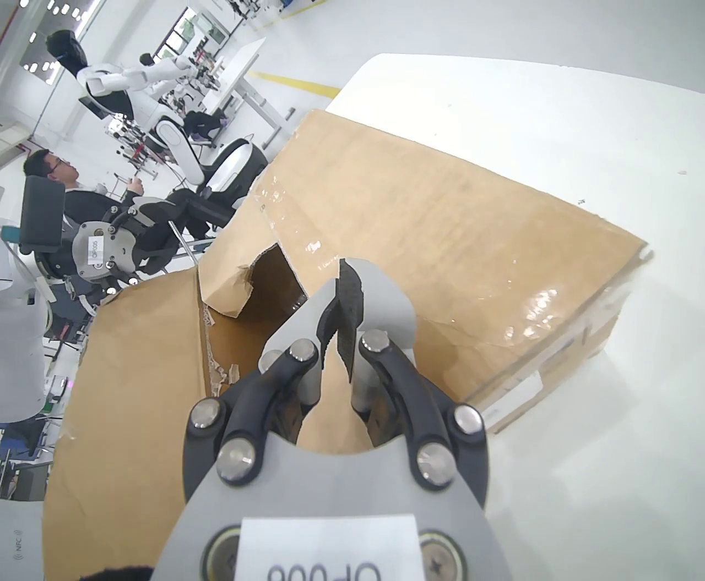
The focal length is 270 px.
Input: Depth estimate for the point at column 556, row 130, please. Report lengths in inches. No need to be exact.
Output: Around 10 inches.
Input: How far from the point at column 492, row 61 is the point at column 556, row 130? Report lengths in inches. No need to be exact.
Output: Around 7 inches.
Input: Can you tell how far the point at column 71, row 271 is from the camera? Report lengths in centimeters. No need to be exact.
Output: Around 31 centimeters.
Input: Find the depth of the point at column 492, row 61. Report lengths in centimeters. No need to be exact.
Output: Around 35 centimeters.
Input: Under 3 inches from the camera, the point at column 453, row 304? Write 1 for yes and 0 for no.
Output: 0
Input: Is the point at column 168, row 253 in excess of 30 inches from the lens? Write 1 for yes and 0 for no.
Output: 1
